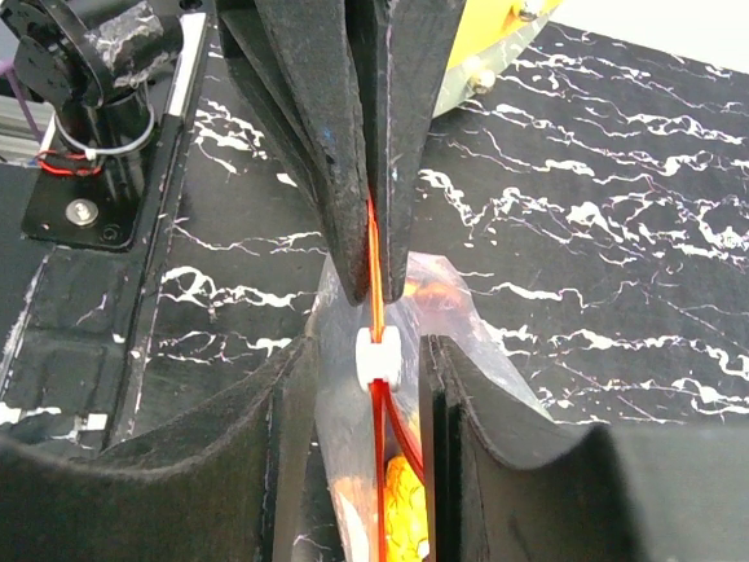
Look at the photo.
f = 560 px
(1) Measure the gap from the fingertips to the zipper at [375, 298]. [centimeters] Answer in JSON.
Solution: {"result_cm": 1.6}
